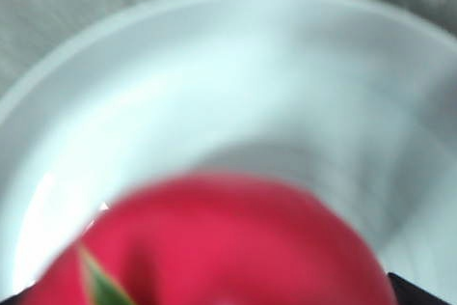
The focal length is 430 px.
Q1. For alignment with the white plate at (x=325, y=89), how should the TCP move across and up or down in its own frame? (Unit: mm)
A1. Shift 30 millimeters right and 52 millimeters up.

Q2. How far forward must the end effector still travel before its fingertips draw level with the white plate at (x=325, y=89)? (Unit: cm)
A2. 2.5 centimeters from the fingertips.

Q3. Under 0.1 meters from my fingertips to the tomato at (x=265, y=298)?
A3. Yes

